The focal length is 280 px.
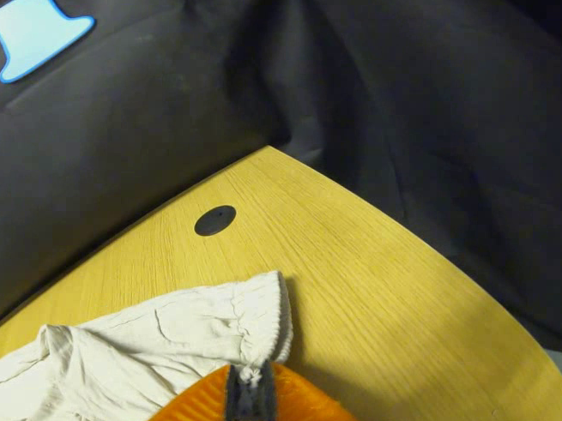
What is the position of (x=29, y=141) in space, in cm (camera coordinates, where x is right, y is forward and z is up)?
(-35.0, 26.0, 13.8)

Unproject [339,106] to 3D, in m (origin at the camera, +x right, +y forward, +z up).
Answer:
(0.108, 0.457, 0.214)

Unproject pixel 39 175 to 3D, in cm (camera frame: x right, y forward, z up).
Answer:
(-34.9, 28.6, 7.9)

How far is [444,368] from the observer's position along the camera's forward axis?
12.2 centimetres

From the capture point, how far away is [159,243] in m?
0.34

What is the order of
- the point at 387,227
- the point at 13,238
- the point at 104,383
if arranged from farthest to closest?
the point at 13,238, the point at 387,227, the point at 104,383

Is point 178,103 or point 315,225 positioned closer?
point 315,225

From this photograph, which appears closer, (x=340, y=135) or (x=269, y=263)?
(x=269, y=263)

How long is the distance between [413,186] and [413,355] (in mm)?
429

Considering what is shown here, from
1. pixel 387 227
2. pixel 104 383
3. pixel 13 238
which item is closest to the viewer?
pixel 104 383

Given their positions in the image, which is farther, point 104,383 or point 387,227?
point 387,227

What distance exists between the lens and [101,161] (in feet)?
1.09

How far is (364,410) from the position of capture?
0.12 m

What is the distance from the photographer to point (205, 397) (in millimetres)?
87

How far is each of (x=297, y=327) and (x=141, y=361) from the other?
0.12 metres

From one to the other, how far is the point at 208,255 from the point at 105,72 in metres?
0.32

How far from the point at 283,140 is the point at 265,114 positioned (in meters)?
0.06

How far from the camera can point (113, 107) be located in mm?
307

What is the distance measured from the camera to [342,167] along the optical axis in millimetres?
519

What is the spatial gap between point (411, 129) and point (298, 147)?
0.20 m

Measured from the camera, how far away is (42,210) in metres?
0.31

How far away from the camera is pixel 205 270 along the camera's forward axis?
270mm

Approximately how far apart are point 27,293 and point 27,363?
0.24 meters
